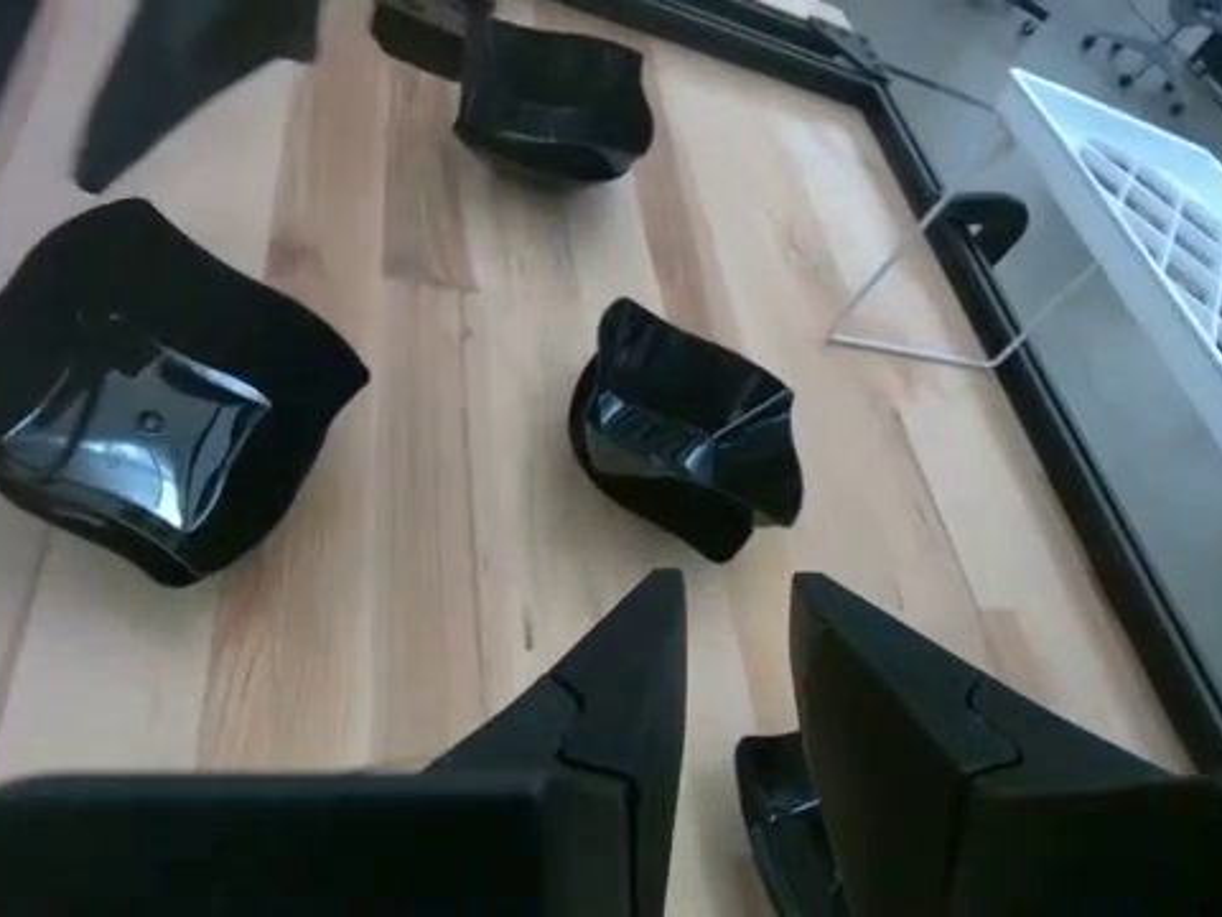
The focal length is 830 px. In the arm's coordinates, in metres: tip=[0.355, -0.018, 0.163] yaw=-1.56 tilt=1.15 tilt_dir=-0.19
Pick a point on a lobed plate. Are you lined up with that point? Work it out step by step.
Lobed plate: at (686, 431)
Spot straight below the gripper: (453, 916)
Gap right in the picture ~ 0.058 m
Gap up in the picture ~ 0.177 m
Picture right, in the arm's axes = (cos(yaw), sin(yaw)) = (cos(-1.56), sin(-1.56)) = (0.011, -1.000)
Picture up, in the arm's axes = (-sin(yaw), cos(yaw)) = (1.000, 0.011)
Move = gap right * picture right + gap up * picture up = 0.058 * (0.011, -1.000) + 0.177 * (1.000, 0.011) = (0.178, -0.056) m
New position = tip + move = (0.355, -0.018) + (0.178, -0.056) = (0.533, -0.074) m
Length of the move = sqrt(0.178**2 + (-0.056)**2) = 0.187 m
Lined up (within 0.02 m)? 0.187 >= 0.02, so no
